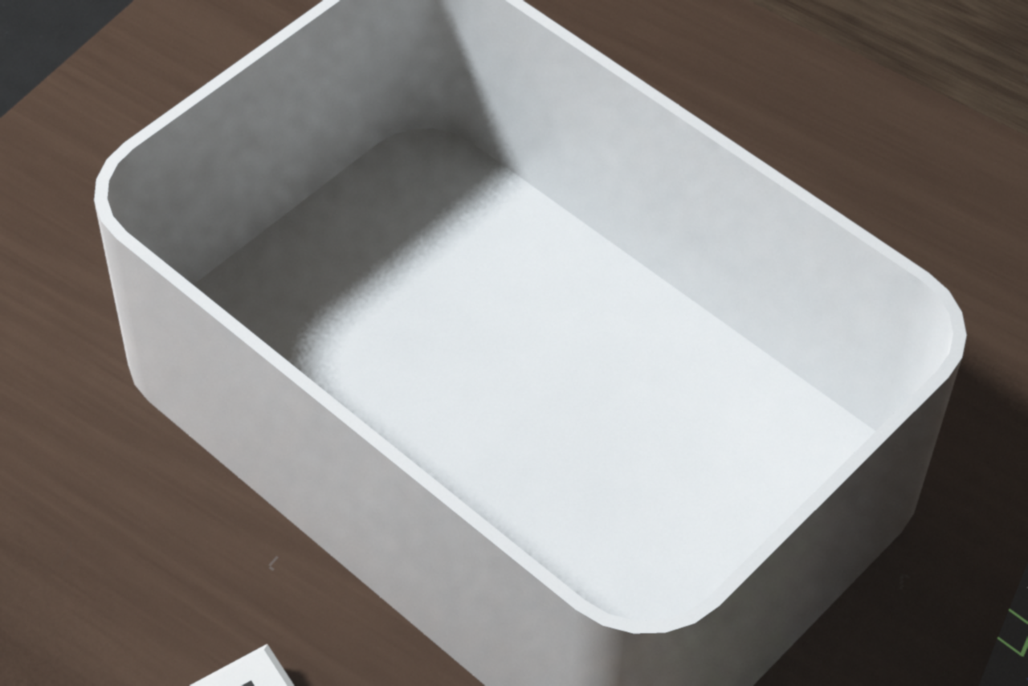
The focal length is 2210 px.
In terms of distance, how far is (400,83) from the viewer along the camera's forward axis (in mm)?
676

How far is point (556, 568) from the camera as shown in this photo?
0.60m

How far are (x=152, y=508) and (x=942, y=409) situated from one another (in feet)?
0.71

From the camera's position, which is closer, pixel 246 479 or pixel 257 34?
pixel 246 479

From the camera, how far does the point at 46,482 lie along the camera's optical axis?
0.62 meters

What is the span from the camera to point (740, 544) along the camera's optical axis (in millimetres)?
606

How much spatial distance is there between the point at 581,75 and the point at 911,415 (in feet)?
0.48

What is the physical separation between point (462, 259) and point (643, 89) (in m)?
0.09

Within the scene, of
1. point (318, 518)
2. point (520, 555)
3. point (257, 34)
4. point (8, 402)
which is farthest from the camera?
point (257, 34)

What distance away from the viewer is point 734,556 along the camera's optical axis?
60.4 cm

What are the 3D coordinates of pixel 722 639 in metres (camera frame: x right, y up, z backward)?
(0.050, -0.072, -0.533)

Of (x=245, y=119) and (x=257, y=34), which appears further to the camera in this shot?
(x=257, y=34)

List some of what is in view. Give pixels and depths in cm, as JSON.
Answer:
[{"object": "bin", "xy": [527, 342], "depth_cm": 64.6}]

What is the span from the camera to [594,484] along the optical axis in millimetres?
617

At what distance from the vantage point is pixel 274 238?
0.67 metres

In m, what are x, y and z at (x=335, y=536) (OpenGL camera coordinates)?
(-0.048, -0.052, -0.594)

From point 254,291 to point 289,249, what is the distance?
0.02 metres

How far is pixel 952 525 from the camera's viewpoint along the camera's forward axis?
0.61 m
